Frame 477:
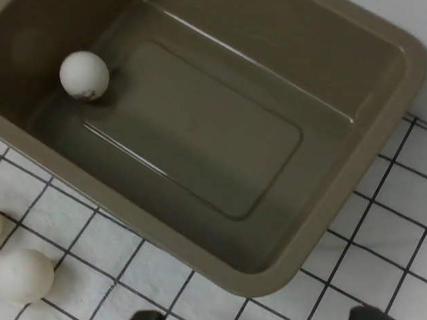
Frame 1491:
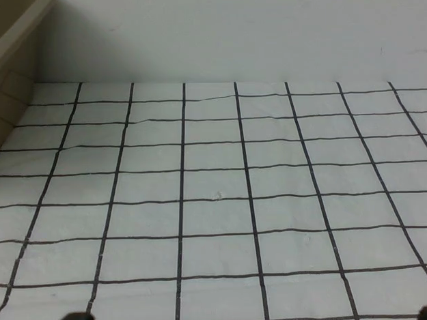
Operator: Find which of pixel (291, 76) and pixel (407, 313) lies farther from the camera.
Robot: Pixel (291, 76)
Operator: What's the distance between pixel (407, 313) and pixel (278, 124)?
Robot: Roughly 9.1 inches
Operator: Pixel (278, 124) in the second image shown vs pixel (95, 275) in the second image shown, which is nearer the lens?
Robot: Pixel (95, 275) in the second image shown
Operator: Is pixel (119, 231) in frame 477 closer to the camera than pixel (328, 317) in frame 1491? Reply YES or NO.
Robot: NO
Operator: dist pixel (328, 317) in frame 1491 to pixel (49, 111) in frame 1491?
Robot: Roughly 13.0 inches
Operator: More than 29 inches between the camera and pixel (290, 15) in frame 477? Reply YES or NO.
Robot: NO
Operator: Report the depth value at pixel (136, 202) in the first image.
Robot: Roughly 19.9 inches
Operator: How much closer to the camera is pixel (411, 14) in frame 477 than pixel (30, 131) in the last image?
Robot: 2.9 inches
